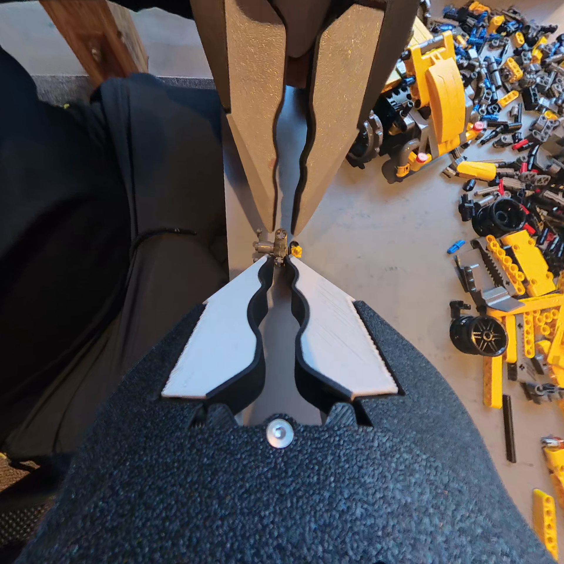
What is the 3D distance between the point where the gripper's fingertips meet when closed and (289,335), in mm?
62

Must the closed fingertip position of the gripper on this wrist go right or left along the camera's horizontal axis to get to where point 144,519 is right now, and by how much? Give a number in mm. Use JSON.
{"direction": "left", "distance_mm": 23}

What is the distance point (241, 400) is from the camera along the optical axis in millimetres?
70

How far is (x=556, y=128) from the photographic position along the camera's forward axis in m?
0.240

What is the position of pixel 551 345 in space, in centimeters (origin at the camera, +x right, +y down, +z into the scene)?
(21.8, 5.2, 19.1)

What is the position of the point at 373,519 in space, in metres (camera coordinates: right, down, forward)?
(0.016, 0.041, 0.040)

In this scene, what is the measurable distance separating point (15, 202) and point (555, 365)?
0.413 meters

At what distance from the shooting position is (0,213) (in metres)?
0.152

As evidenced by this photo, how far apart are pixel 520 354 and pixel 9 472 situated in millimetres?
931

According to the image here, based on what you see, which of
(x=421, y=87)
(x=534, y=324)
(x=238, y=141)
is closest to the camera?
(x=238, y=141)

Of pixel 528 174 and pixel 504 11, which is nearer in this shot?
pixel 528 174

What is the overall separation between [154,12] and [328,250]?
1550mm

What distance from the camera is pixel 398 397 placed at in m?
0.063

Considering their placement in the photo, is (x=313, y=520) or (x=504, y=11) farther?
(x=504, y=11)

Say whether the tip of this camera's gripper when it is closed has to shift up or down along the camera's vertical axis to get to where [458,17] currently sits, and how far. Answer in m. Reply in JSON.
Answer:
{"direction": "up", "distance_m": 0.269}

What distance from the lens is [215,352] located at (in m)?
0.075

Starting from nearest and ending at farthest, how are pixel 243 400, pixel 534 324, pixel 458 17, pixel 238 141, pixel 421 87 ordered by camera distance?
1. pixel 243 400
2. pixel 238 141
3. pixel 421 87
4. pixel 534 324
5. pixel 458 17

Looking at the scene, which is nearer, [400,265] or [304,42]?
[304,42]

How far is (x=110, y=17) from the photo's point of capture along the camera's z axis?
0.729 meters

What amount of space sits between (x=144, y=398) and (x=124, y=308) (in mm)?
221

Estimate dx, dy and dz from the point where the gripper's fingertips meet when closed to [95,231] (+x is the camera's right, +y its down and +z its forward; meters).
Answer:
(-0.166, -0.031, 0.059)

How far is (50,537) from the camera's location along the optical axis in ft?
0.134

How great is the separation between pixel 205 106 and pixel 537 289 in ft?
1.387

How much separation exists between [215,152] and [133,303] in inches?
8.41

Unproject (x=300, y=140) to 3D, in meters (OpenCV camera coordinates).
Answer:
(0.017, -0.127, 0.213)

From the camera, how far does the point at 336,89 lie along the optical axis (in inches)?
4.27

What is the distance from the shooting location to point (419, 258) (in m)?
0.204
